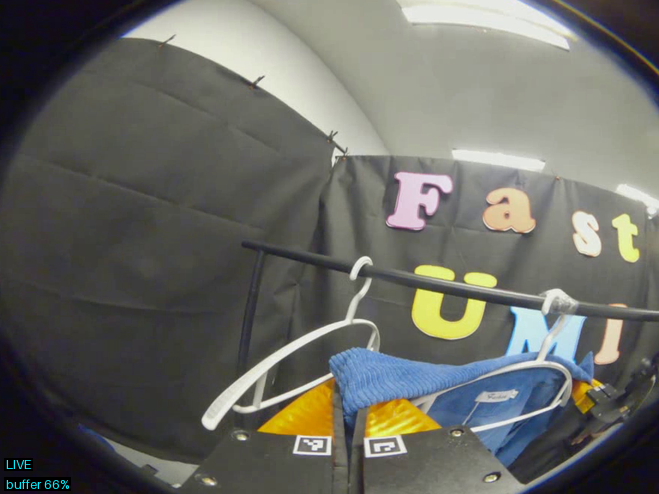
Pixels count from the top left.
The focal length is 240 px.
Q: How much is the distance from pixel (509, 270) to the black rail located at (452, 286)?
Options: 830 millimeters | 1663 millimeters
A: 830 millimeters
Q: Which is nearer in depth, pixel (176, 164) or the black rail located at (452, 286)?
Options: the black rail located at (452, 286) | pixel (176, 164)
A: the black rail located at (452, 286)
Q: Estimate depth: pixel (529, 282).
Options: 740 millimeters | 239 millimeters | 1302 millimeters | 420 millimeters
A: 740 millimeters
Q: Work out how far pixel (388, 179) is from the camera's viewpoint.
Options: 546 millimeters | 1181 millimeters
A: 1181 millimeters
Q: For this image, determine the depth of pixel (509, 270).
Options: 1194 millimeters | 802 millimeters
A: 802 millimeters
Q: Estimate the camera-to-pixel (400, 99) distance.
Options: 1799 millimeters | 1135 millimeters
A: 1799 millimeters
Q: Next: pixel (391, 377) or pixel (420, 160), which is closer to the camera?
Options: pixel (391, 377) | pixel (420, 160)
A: pixel (391, 377)
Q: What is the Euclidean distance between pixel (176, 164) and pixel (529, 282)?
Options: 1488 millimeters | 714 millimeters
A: 1488 millimeters
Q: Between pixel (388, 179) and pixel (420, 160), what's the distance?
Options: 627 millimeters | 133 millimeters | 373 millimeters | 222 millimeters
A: 222 millimeters
